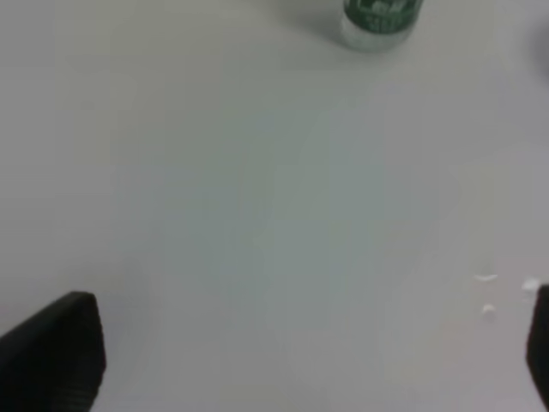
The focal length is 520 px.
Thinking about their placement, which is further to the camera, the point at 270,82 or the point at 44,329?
the point at 270,82

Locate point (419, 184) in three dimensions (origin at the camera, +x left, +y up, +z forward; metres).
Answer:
(-0.094, 0.017, 0.349)

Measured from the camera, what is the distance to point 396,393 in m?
0.284

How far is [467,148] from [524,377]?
0.154 metres

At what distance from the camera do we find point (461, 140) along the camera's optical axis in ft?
1.205

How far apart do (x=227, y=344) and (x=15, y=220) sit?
153 millimetres

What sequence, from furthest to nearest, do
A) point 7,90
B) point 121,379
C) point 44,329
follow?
1. point 7,90
2. point 121,379
3. point 44,329

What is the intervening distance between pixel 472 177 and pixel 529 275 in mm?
74

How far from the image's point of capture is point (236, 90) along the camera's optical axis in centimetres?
37.9

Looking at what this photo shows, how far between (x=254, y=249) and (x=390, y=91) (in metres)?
0.162

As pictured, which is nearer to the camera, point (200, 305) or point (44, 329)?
point (44, 329)

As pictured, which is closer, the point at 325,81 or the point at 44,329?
the point at 44,329

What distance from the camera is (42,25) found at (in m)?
0.399

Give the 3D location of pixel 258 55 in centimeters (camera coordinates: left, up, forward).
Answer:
(1.6, 11.7, 39.6)

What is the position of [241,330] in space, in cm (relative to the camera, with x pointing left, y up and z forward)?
(2.1, -6.9, 29.6)

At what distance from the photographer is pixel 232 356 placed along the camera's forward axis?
0.949 feet

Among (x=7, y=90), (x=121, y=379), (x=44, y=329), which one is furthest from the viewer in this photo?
(x=7, y=90)

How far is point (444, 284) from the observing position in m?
0.316

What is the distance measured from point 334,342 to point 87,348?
20.0 centimetres

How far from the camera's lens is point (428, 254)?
0.325m

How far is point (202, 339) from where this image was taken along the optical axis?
293 mm

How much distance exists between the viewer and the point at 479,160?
0.360 metres

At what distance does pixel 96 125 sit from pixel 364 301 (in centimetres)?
21.4
